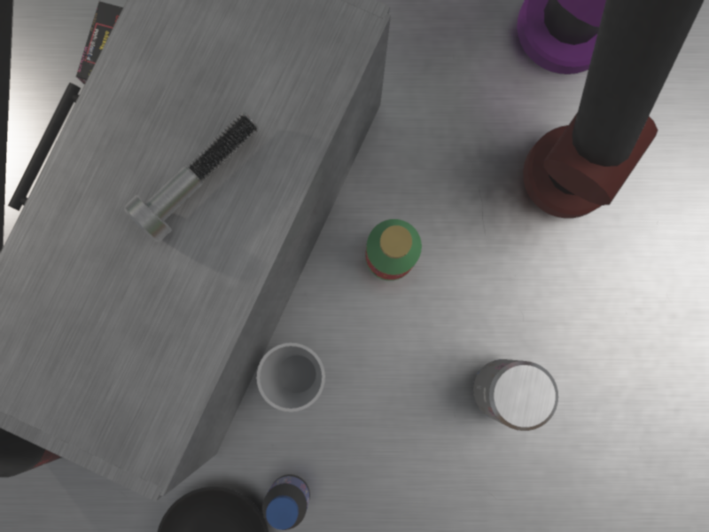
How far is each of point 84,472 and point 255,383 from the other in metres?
0.205

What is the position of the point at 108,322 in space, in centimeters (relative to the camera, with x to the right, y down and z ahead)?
(-19.3, 4.4, 69.4)

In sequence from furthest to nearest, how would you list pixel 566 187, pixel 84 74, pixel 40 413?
pixel 84 74 > pixel 566 187 > pixel 40 413

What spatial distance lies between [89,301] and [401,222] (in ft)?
1.034

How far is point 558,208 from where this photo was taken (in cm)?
94.0

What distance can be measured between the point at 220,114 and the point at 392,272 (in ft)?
0.827

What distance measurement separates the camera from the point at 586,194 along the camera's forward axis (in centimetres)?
85.6

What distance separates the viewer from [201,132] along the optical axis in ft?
2.322

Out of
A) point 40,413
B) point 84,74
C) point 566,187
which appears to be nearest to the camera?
point 40,413

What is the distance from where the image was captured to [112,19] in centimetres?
96.3

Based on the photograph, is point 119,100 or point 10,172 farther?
point 10,172

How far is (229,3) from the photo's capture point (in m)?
0.717

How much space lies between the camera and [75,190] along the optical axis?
0.703 m

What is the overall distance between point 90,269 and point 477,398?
429mm

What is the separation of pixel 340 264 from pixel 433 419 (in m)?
0.196

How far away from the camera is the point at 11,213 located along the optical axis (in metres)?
0.972

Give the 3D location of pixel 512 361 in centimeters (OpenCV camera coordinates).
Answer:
(15.4, 9.3, 86.0)

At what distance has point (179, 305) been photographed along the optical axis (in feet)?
2.281

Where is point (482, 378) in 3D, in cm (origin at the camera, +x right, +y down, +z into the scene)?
(13.1, 11.5, 90.3)

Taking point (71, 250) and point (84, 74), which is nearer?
point (71, 250)

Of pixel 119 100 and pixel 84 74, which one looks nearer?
pixel 119 100

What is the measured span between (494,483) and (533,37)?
48.2 centimetres

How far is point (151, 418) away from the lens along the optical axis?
2.255ft
